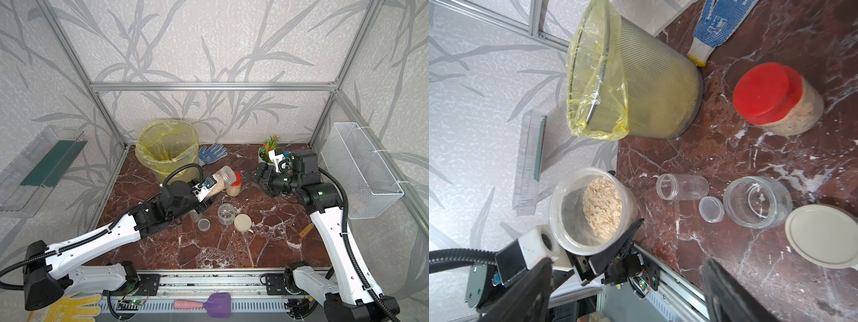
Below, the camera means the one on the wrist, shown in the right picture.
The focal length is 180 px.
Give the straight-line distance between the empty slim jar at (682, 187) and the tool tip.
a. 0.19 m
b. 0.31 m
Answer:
b
